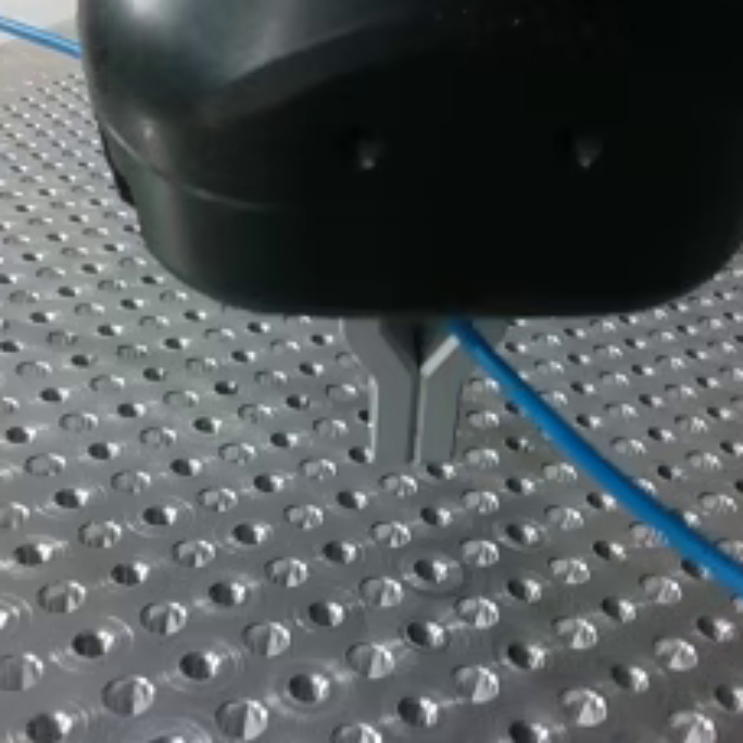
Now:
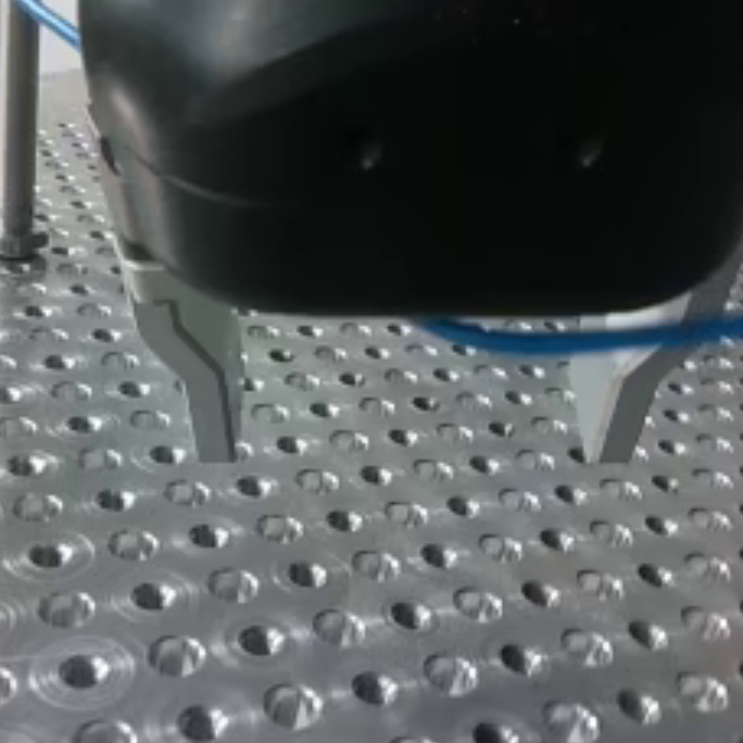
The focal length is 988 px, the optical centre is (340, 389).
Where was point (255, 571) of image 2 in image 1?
[281, 620]
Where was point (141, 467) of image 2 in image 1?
[138, 533]
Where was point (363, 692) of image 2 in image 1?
[408, 718]
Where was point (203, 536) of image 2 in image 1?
[222, 593]
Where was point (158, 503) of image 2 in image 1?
[169, 568]
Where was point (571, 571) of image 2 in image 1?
[543, 563]
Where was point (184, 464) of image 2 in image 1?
[179, 522]
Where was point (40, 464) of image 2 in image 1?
[44, 548]
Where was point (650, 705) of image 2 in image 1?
[639, 677]
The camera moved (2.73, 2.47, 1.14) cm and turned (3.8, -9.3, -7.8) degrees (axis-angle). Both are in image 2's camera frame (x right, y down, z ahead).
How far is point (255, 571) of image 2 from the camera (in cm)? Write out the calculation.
Match in image 1: (281, 620)
Lens distortion: small
Without the rotation = (281, 620) rotated by (-3.8, 9.3, 7.8) degrees = (406, 691)
Parallax in x = 406 − 255 = 151 px
Pixels from centre = 406 − 340 = 66 px
Depth = (focal length × move right − pixels from centre × move ahead) / parallax = (988 × 2.73 − 66 × 1.14) / 151 = (2697.24 − 75.24) / 151 = 2622 / 151 = 17.4 cm
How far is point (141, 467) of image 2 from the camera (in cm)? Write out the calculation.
Match in image 1: (138, 533)
Lens distortion: small
Without the rotation = (138, 533) rotated by (-3.8, 9.3, 7.8) degrees = (278, 579)
Parallax in x = 278 − 141 = 137 px
Pixels from centre = 278 − 340 = -62 px
Depth = (focal length × move right − pixels from centre × move ahead) / parallax = (988 × 2.73 − (-62) × 1.14) / 137 = (2697.24 − (-70.68)) / 137 = 2767.92 / 137 = 20.2 cm
